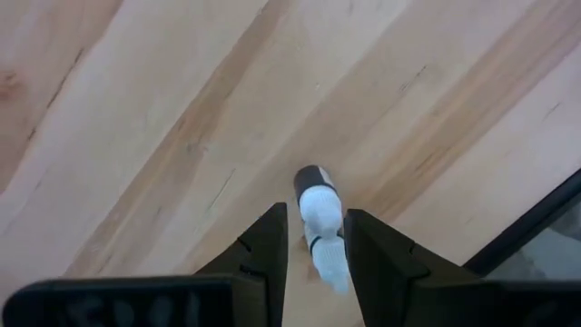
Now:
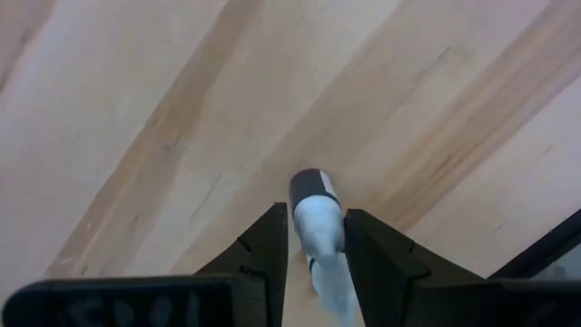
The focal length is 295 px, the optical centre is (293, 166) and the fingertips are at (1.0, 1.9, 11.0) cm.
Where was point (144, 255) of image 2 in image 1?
[164, 243]
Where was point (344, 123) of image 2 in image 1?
[340, 127]
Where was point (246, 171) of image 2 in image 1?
[256, 167]
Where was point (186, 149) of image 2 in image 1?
[206, 149]
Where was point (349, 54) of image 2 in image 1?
[344, 70]
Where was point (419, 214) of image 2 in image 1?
[405, 205]
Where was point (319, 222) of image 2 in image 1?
[320, 209]
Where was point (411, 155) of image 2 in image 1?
[397, 154]
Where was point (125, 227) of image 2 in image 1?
[149, 217]
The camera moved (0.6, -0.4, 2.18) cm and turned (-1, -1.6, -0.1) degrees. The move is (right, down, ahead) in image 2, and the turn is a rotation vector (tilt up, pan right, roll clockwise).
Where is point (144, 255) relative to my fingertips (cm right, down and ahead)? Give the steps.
Match in image 1: (164, 243)
Lens distortion: small
Corrected for the turn = (164, 243) rotated by (1, 1.6, 0.1) degrees = (174, 236)
Parallax in x = 174 − 144 = 30 px
Pixels from centre = 174 − 293 = -119 px
Depth = (focal length × move right − pixels from centre × move ahead) ÷ parallax = (295 × 0.6 − (-119) × 2.18) ÷ 30 = (177 − (-259.42)) ÷ 30 = 436.42 ÷ 30 = 14.5 cm
Right of the camera = (x − centre x) × depth ÷ focal length = (144 − 293) × 14.5 ÷ 295 = -7.3 cm
Down from the camera = (y − centre y) × depth ÷ focal length = (255 − 166) × 14.5 ÷ 295 = 4.4 cm
Offset = (right, down, depth) − fingertips = (-7.3, 4.4, 14.5) − (1.0, 1.9, 11.0) = (-8.3, 2.5, 3.5) cm
If I closed now, would that point be between the fingertips? no
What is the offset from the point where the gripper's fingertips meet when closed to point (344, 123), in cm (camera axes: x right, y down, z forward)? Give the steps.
Match in image 1: (340, 127)
Lens distortion: small
Corrected for the turn = (340, 127) rotated by (1, 1.6, 0.1) degrees = (349, 122)
Parallax in x = 349 − 344 = 5 px, too small to triangulate
Estimated depth ≈ 12.3 cm
Right of the camera = (x − centre x) × depth ÷ focal length = (344 − 293) × 12.3 ÷ 295 = 2.1 cm
Down from the camera = (y − centre y) × depth ÷ focal length = (123 − 166) × 12.3 ÷ 295 = -1.8 cm
Offset = (right, down, depth) − fingertips = (2.1, -1.8, 12.3) − (1.0, 1.9, 11.0) = (1.1, -3.7, 1.3) cm
If I closed now, would that point be between the fingertips? no
